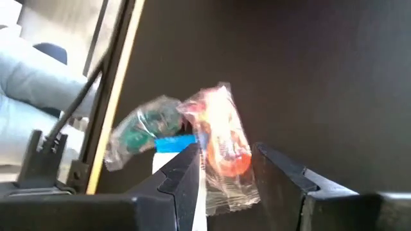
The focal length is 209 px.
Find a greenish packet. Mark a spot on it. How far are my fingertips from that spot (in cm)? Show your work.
Where the fingertips would meet: at (229, 151), depth ≈ 10.9 cm
Greenish packet: at (142, 128), depth ≈ 13.8 cm
Forward = object depth - fingertip depth = 13.8 - 10.9 = 2.9 cm
Right of the fingertips ≈ -5.5 cm
Down from the fingertips ≈ -1.0 cm
Total distance = sqrt(forward^2 + right^2 + down^2) = sqrt(2.9^2 + (-5.5)^2 + (-1.0)^2) = 6.3 cm
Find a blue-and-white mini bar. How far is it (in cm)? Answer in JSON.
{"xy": [175, 144], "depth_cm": 12.8}
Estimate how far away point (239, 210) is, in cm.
11.3
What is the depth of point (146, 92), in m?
0.167
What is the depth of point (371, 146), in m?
0.095
